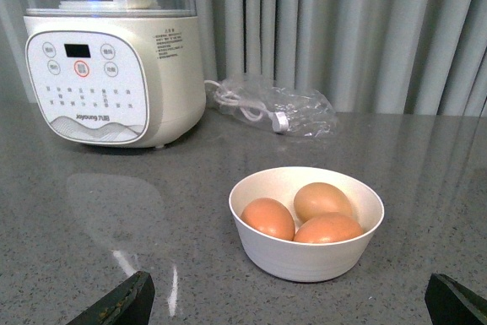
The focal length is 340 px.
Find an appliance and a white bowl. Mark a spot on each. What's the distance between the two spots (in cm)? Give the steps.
Appliance: pixel (116, 69), depth: about 38.9 cm
White bowl: pixel (290, 261), depth: about 22.9 cm
Difference in the image plane: about 27.2 cm
Depth difference = 38.9 - 22.9 = 16.0 cm
Straight-line distance = sqrt(difference in the image plane^2 + depth difference^2) = sqrt(27.2^2 + 16.0^2) = 31.6 cm
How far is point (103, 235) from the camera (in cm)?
30.3
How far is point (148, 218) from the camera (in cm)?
32.9
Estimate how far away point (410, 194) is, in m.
0.38
